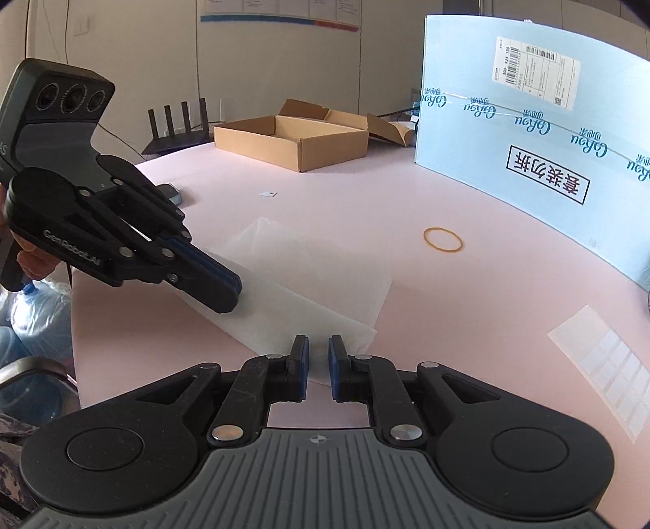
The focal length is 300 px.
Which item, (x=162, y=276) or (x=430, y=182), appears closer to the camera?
(x=162, y=276)

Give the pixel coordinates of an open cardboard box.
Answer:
(291, 140)

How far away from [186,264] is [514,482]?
0.163m

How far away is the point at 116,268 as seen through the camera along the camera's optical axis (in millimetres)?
123

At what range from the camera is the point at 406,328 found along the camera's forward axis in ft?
0.626

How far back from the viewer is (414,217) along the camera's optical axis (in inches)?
12.64

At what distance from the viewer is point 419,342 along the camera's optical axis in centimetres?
18.1

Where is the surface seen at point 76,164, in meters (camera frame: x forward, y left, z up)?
(0.140, 0.153, 0.069)

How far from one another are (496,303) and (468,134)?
315 mm

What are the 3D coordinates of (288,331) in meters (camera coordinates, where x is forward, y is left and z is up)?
(0.171, 0.016, -0.034)

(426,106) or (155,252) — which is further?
(426,106)

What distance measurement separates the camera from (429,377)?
8.1 cm

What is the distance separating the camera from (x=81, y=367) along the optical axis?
6.09 inches

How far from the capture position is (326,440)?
52mm

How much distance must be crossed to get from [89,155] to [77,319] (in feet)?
0.424

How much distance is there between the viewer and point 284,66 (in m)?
1.549

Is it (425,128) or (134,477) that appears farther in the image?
(425,128)

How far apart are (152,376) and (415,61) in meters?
2.959
